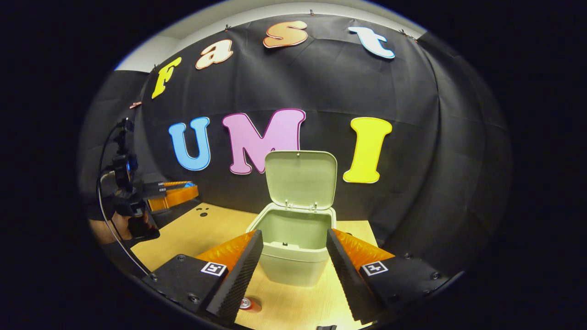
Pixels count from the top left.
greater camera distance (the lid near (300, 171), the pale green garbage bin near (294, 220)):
The pale green garbage bin
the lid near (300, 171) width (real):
18.6 centimetres
